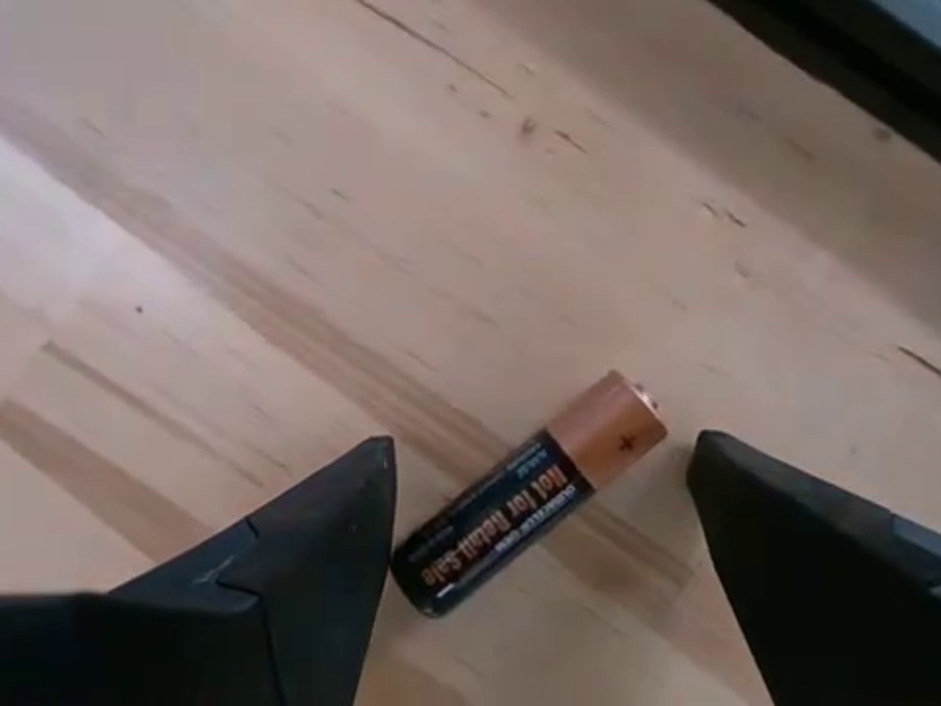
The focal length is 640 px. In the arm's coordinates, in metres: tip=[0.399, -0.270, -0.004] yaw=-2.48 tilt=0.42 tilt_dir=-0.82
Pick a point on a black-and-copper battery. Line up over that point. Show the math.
Black-and-copper battery: pixel (526, 497)
Going straight down, the gripper lands at: (555, 464)
Gap right in the picture ≈ -0.004 m
Gap up in the picture ≈ -0.004 m
Picture right, in the arm's axes = (cos(yaw), sin(yaw)) = (cos(-2.48), sin(-2.48)) = (-0.789, -0.614)
Picture up, in the arm's axes = (-sin(yaw), cos(yaw)) = (0.614, -0.789)
Move = gap right × picture right + gap up × picture up = -0.004 × (-0.789, -0.614) + (-0.004) × (0.614, -0.789) = (0.001, 0.006) m
Target = tip + move = (0.399, -0.270) + (0.001, 0.006) = (0.400, -0.264) m
Distance to move = √(0.001² + 0.006²) = 0.006 m
Lined up to begin with (within 0.02 m)? 0.006 < 0.02, so yes
